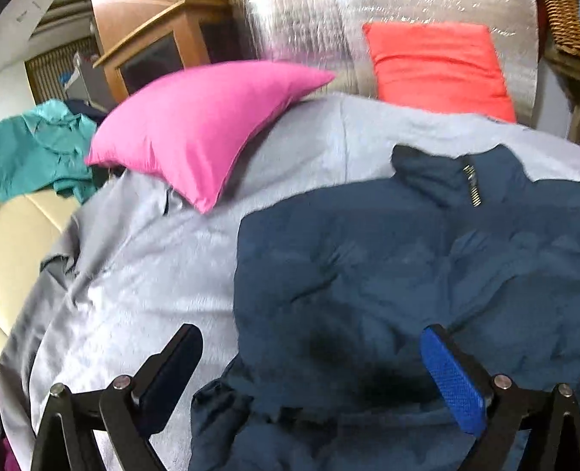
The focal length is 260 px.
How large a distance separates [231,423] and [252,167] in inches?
15.53

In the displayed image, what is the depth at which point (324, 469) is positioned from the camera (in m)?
0.107

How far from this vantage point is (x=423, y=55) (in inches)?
20.71

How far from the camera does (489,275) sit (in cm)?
13.2

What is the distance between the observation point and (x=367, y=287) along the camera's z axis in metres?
0.165

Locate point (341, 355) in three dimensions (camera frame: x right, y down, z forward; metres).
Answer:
(0.030, 0.072, 0.144)

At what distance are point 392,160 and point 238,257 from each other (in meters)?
0.210

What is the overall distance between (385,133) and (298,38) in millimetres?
558

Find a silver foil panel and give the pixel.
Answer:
(310, 14)

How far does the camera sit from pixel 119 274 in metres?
0.335

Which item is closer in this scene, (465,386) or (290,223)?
(465,386)

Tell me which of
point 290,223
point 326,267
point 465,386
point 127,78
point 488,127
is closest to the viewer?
point 465,386

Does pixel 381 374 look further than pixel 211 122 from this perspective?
No

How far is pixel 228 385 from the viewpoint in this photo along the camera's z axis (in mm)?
162

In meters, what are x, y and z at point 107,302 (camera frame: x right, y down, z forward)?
(-0.261, 0.088, 0.298)

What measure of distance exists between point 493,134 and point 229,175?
48.3cm

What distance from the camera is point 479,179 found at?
0.728ft

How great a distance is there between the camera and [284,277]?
0.192m
